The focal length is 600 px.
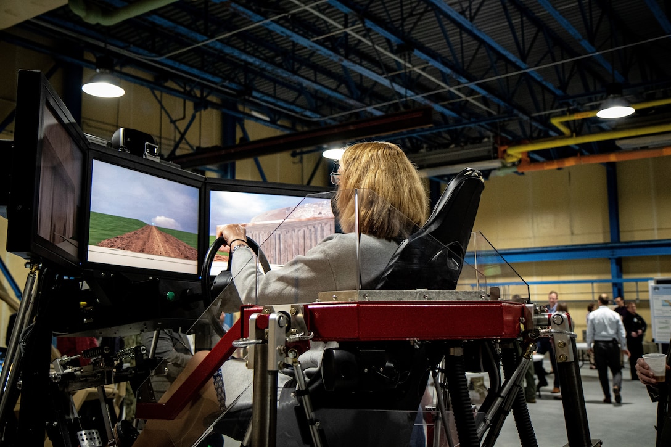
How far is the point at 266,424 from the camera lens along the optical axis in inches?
56.3

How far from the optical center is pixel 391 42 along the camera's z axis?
9594 millimetres

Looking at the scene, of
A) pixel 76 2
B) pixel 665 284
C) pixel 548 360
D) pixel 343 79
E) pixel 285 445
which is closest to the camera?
pixel 285 445

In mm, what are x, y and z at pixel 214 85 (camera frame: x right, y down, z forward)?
(-2238, -2551, 11125)

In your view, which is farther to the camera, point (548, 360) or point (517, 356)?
point (548, 360)

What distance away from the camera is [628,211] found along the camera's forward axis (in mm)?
14516

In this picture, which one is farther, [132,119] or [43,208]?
[132,119]

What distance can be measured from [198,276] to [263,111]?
10.1 m

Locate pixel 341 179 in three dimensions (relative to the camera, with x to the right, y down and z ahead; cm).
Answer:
(2, -15, 202)

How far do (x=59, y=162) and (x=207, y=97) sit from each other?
10.8 metres

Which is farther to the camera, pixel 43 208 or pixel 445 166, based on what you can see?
pixel 445 166

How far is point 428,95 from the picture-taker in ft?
39.5

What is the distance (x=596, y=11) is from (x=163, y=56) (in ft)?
22.5

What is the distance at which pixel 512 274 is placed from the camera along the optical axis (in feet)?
6.34

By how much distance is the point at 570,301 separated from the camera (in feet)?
49.3

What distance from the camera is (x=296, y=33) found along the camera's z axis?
343 inches

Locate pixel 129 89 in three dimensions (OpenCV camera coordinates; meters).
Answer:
(-3.79, -2.46, 11.06)

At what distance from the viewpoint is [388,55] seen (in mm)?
10023

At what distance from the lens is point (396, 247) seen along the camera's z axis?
1.76 m

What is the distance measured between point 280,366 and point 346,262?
33 cm

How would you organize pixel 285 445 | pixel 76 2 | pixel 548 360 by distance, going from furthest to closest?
pixel 548 360
pixel 76 2
pixel 285 445

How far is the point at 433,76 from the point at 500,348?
10675 millimetres

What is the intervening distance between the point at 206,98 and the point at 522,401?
34.2 ft
